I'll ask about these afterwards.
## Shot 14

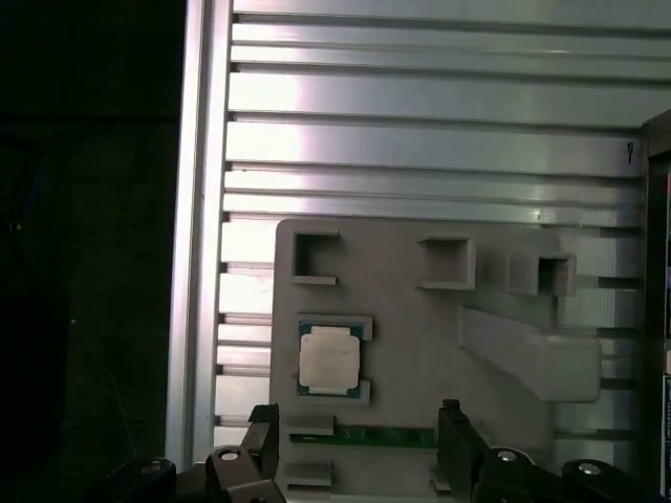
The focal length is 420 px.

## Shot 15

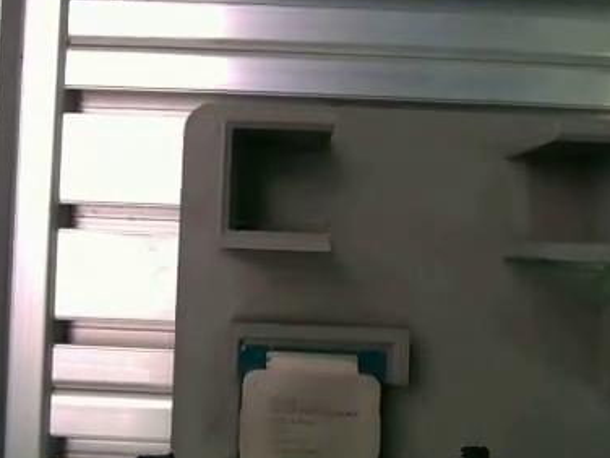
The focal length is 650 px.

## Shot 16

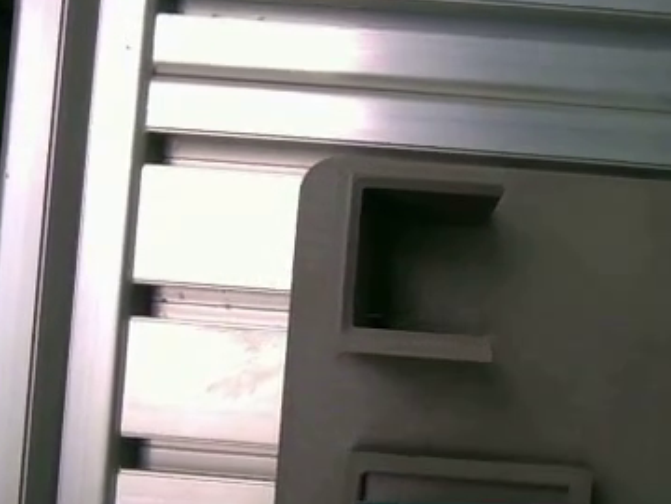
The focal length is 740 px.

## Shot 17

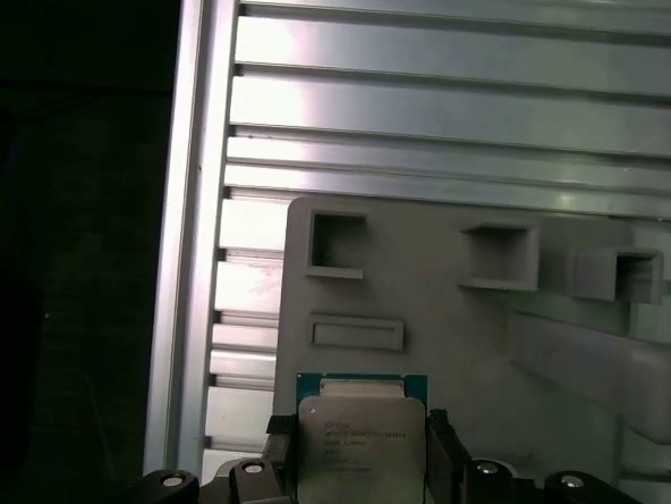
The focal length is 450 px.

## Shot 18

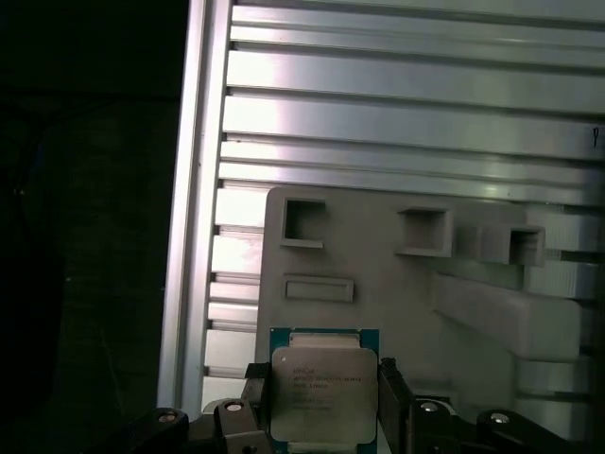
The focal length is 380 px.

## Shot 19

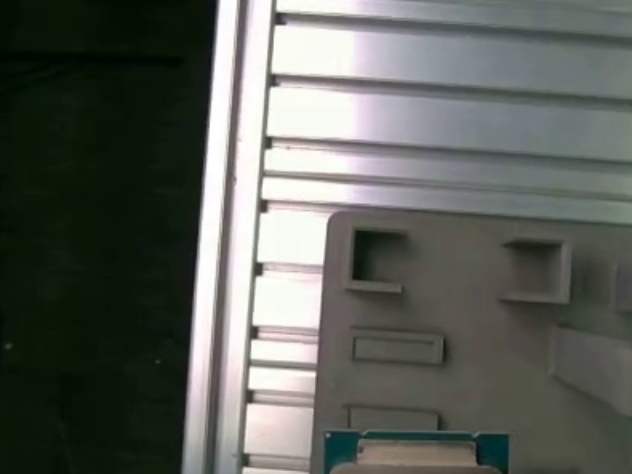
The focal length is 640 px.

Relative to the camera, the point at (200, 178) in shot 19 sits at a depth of 126.6 centimeters.
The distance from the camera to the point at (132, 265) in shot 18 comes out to 114.5 centimeters.
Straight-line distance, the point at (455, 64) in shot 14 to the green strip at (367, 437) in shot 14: 29.4 centimeters.
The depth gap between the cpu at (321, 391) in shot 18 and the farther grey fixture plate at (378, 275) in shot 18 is 16.1 centimeters.
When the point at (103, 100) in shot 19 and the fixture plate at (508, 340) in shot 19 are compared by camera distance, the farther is the point at (103, 100) in shot 19.
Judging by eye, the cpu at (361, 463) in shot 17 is 14.8 centimeters from the camera.
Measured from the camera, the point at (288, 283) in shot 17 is 28.0 centimeters away.
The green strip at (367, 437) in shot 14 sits 29.8 centimeters from the camera.
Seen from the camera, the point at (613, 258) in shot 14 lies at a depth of 32.5 centimeters.
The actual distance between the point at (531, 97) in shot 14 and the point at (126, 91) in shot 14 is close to 115.4 centimeters.
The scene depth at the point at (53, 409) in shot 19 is 125.9 centimeters.
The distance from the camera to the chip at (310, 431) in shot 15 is 19.9 centimeters.
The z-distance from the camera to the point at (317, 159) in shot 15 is 21.6 centimeters.
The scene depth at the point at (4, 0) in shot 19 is 131.9 centimeters.
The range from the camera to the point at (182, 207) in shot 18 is 31.8 centimeters.
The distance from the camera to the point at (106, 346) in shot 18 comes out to 113.7 centimeters.
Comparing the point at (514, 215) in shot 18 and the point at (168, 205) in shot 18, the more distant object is the point at (168, 205) in shot 18.
